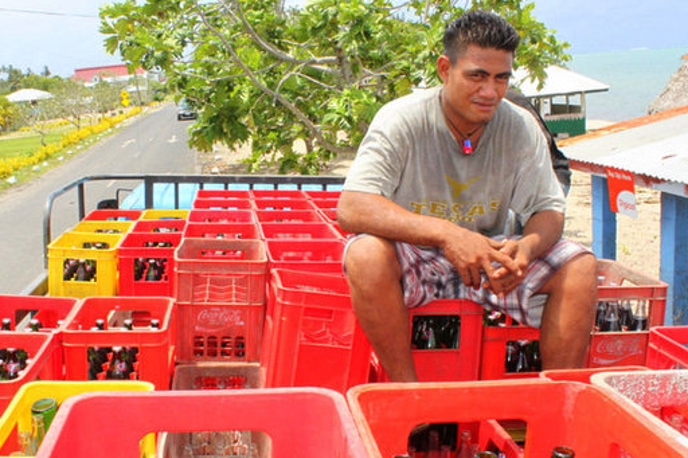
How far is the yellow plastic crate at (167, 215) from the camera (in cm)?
501.6
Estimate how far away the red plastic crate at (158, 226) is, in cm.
463.3
